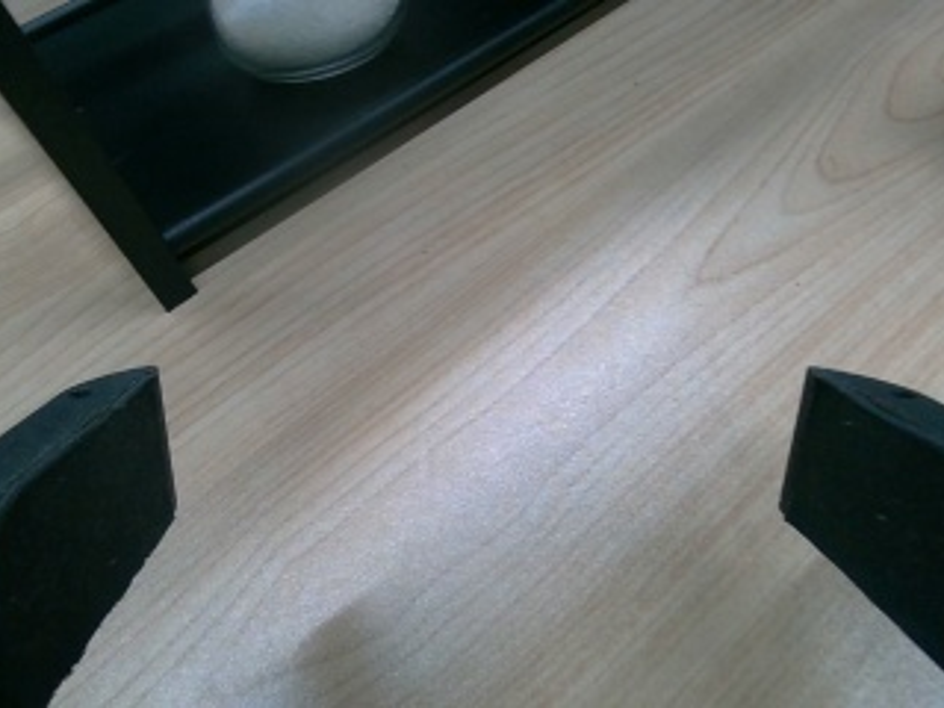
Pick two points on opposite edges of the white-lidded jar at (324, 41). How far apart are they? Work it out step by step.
Real span ≈ 5.2 cm
Endpoints: (222, 41), (384, 41)
Span in the image = 384 − 222 = 162 px
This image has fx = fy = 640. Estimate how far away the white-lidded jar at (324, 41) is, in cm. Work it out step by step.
Distance from the camera = focal length × real span ÷ span in the image = 640 × 5.2 ÷ 162 = 20.5 cm
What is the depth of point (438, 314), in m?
0.15
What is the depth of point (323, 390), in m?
0.15
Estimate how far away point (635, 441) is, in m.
0.12
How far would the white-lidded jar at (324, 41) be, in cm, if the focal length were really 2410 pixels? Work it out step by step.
Distance from the camera = focal length × real span ÷ span in the image = 2410 × 5.2 ÷ 162 = 77.4 cm
